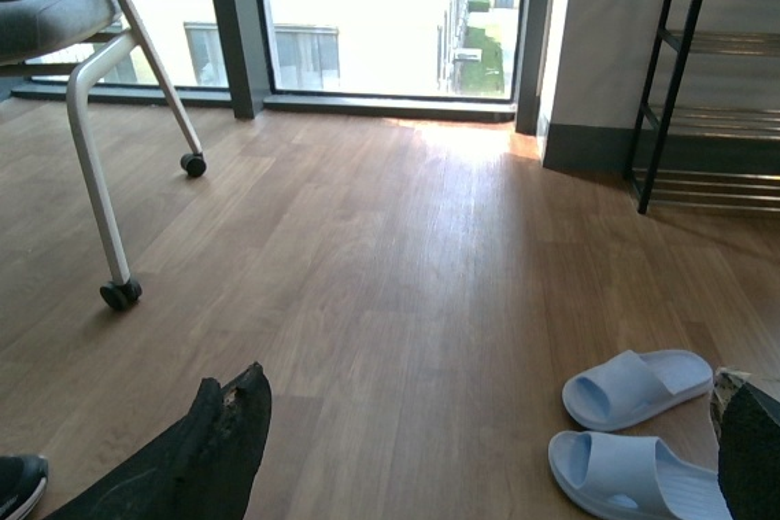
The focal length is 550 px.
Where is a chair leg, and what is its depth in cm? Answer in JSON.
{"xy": [193, 165], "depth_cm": 133.9}
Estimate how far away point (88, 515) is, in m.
0.065
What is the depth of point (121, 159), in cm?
145.9
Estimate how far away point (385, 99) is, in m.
1.797
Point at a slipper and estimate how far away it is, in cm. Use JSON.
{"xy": [625, 391], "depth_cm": 72.5}
